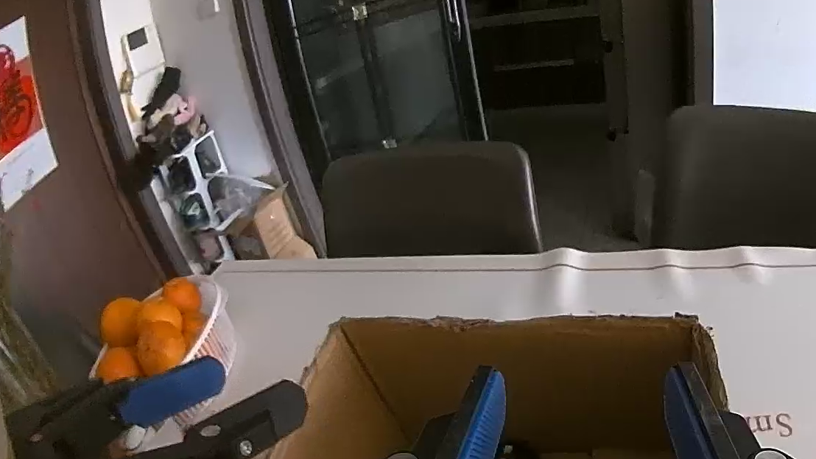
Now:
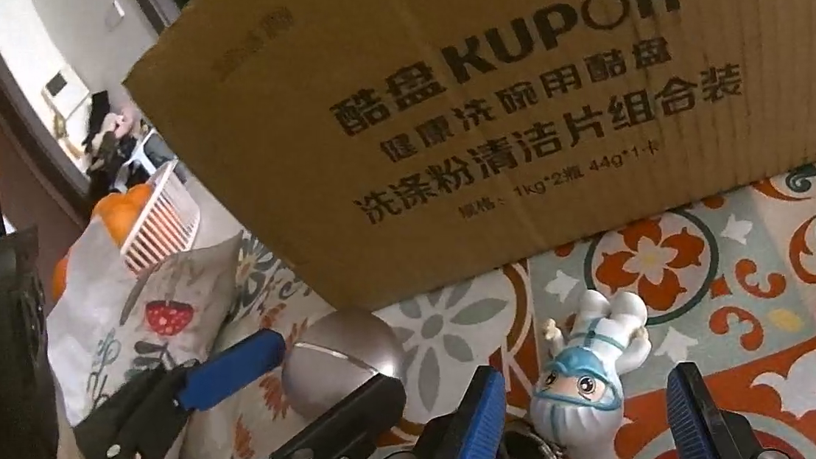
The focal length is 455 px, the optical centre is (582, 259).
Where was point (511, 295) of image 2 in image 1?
out of view
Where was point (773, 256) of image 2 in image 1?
out of view
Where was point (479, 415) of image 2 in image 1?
on the gripper
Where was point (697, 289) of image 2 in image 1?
out of view
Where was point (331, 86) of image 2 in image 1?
out of view
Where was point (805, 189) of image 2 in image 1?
out of view
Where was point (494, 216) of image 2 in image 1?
out of view
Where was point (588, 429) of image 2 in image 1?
out of view
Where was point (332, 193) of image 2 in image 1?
out of view
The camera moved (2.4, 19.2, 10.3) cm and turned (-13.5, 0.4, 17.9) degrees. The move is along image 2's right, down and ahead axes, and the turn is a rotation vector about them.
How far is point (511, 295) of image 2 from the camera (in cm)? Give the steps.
In image 1: out of view, so can't triangulate
Depth by eye ≈ 17.8 cm
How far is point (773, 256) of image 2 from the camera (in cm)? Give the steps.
In image 1: out of view, so can't triangulate
Depth by eye ≈ 15.1 cm
